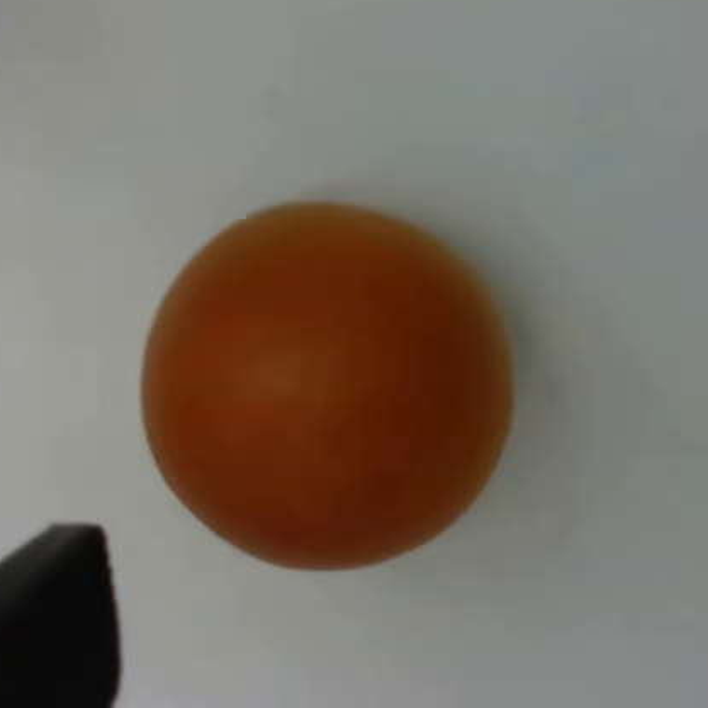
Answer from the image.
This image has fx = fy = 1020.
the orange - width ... 0.061 m.
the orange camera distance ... 0.151 m.
